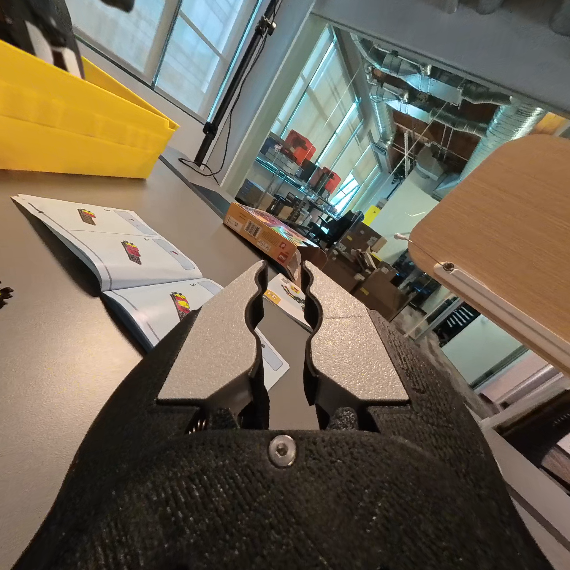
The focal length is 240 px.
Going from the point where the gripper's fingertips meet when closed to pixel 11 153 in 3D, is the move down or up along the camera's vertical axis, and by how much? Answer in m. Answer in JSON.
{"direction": "up", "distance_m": 0.104}

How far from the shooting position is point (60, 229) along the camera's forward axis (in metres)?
0.190

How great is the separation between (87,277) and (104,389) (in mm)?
96

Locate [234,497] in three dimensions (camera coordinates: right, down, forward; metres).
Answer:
(-0.009, 0.039, 0.044)

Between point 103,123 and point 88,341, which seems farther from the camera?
point 103,123

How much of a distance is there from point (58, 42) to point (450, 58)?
3.110 metres

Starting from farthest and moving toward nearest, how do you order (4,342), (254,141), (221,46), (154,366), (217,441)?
(254,141), (221,46), (4,342), (154,366), (217,441)

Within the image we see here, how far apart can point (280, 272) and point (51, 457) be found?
35.8 centimetres

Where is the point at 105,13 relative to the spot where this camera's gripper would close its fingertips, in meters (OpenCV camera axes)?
(-1.446, -2.175, 1.774)

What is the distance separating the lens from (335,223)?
13.335 ft

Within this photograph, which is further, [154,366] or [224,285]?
[224,285]

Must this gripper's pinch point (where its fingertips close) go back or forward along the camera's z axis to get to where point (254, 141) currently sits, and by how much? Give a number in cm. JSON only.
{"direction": "forward", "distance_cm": 314.1}

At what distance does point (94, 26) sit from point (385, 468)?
10.596 ft

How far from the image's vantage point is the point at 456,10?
6.866 ft

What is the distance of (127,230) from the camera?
24.8 centimetres

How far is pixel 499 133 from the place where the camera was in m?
3.119

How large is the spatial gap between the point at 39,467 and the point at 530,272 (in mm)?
443

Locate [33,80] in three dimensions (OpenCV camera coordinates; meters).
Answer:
(-0.202, -0.164, 0.192)

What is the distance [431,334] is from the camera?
4781 millimetres

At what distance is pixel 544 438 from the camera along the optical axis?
191.3 cm

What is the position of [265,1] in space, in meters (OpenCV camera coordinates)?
(-0.209, -3.099, 2.613)

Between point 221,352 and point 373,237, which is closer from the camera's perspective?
point 221,352

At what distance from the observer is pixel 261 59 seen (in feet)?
9.395

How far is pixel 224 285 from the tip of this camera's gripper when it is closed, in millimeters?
153

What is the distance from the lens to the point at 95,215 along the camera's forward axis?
0.243 meters

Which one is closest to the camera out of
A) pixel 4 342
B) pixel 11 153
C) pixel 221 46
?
pixel 4 342

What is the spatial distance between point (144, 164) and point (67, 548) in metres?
0.451
